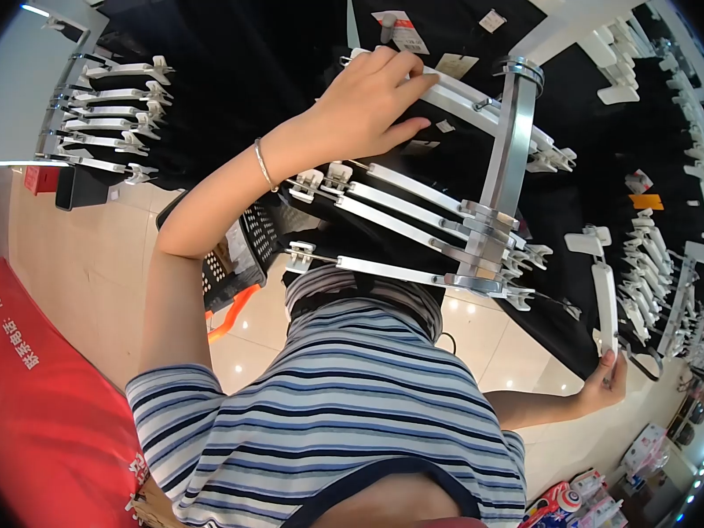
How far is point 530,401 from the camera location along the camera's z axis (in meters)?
0.323

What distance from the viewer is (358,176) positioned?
0.257 m

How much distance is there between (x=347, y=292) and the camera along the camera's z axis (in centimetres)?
43.1

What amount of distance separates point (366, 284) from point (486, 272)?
0.263 meters

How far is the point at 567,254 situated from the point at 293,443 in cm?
34.9

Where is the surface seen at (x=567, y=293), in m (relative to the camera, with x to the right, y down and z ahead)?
(0.303, 0.041, 0.290)

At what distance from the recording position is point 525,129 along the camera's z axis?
0.497 ft

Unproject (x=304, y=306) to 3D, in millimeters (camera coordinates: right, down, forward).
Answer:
(-78, 70, 443)

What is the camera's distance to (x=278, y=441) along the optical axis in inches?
6.10

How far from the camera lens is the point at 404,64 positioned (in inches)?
6.91

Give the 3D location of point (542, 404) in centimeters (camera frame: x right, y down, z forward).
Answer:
(30.2, 22.2, 30.8)

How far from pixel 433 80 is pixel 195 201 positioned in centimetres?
25.5

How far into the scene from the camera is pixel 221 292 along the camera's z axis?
3.620 feet

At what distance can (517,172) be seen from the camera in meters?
0.157

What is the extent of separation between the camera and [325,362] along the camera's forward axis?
22.2 centimetres
